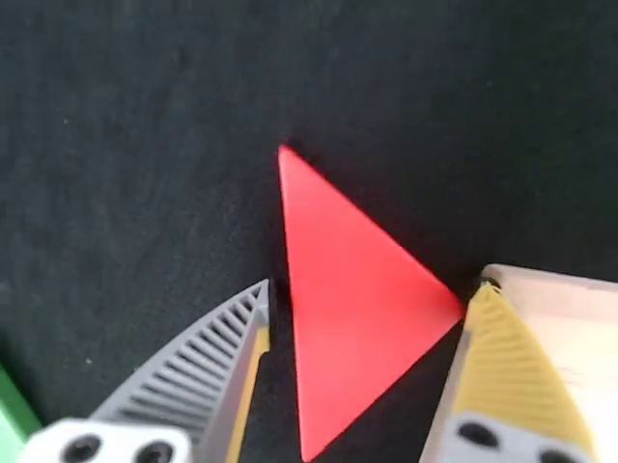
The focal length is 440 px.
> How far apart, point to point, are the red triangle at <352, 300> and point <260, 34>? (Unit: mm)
71 mm
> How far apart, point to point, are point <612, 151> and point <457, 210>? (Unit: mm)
41 mm
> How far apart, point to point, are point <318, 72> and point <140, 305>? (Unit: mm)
76 mm
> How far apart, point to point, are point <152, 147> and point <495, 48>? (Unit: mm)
85 mm
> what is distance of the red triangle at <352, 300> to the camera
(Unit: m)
0.119 m
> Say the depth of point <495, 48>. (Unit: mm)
105 mm
